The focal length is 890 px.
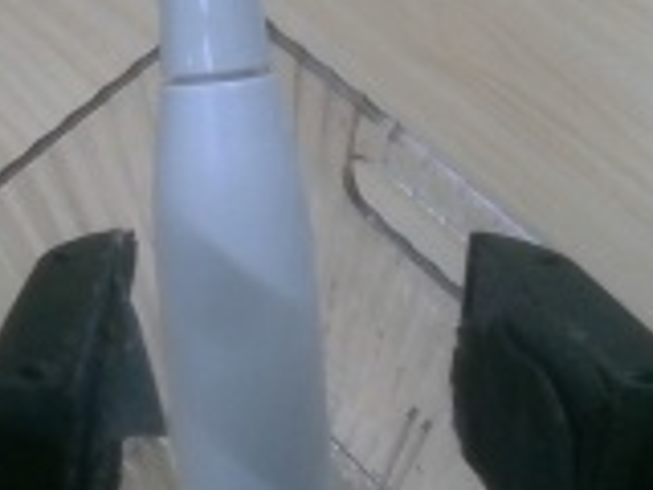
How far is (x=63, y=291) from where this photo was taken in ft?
0.27

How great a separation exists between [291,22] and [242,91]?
0.680 feet

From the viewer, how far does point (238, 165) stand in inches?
3.47

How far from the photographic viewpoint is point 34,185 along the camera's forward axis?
0.25m

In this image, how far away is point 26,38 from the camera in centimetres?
28.0

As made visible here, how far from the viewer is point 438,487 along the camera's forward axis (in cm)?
21.4

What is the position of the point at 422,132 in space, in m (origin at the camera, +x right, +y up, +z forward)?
(0.027, 0.033, 0.269)

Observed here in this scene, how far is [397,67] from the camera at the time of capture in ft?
0.92

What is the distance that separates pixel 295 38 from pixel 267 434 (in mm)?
209

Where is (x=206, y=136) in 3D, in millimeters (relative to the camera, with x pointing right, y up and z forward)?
(-12, 11, 88)

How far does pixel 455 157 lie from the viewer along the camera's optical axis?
0.27m

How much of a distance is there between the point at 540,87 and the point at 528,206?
4.3cm

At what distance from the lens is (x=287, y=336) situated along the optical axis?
0.09 metres

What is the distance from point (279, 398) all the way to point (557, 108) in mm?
206

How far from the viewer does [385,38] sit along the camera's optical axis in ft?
0.94

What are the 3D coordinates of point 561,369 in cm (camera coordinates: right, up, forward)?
(2.0, -1.1, 8.0)
